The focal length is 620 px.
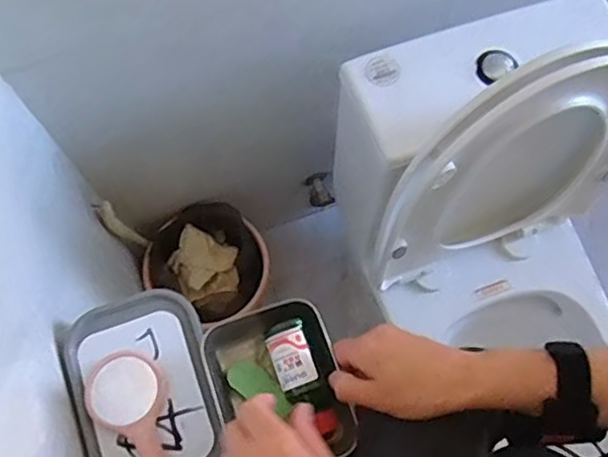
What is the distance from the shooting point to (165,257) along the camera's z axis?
1180 millimetres

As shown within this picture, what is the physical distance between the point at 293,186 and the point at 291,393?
807 millimetres

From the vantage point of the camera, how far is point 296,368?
0.507 meters

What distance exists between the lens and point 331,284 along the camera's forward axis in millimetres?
1325

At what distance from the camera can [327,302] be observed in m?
1.330

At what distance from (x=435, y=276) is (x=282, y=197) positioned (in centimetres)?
45.8

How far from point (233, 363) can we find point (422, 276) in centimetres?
50.4

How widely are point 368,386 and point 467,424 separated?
9.0 cm

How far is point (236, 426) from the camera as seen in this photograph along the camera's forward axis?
1.368ft

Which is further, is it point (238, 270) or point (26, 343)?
point (238, 270)

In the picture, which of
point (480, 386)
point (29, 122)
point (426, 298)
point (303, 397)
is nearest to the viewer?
point (480, 386)

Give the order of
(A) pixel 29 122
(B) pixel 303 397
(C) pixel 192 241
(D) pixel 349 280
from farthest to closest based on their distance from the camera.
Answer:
(D) pixel 349 280 > (C) pixel 192 241 > (A) pixel 29 122 > (B) pixel 303 397

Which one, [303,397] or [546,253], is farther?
[546,253]

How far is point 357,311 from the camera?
4.393ft

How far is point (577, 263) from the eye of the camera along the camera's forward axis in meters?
0.991

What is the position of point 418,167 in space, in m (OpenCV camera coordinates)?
(0.133, -0.070, 0.714)

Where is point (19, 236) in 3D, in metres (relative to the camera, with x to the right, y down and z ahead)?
(-0.267, 0.008, 0.585)

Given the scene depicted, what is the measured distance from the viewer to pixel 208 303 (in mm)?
1121

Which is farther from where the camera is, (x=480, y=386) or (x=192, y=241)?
(x=192, y=241)

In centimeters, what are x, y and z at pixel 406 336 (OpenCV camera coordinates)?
(7.9, 8.3, 47.3)

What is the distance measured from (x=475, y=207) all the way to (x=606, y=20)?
0.337 m

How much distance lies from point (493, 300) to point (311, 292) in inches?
17.51

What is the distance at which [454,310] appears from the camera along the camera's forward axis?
3.208ft
